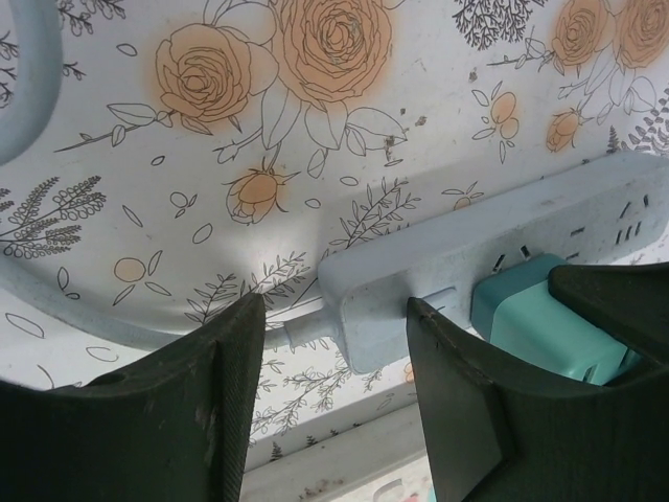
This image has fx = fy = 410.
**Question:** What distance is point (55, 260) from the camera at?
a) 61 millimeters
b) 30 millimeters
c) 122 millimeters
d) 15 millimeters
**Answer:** c

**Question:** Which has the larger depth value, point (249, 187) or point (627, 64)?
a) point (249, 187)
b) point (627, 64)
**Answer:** b

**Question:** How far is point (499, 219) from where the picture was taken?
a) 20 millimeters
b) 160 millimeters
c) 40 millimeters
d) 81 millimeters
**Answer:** b

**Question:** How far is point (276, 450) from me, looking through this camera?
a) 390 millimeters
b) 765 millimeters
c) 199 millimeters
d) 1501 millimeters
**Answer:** c

